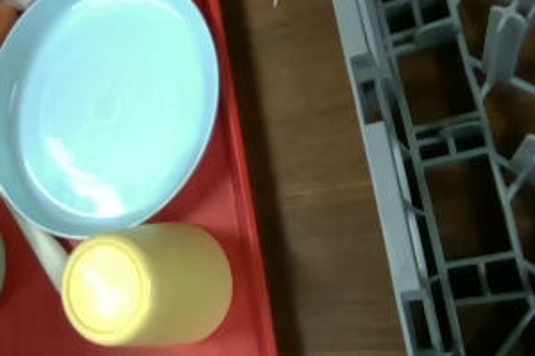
If you read the photo like a line of Hebrew text, does the yellow cup come after or before the middle?
after
Which side edge of the frame is the yellow cup closest to: right or left?
left
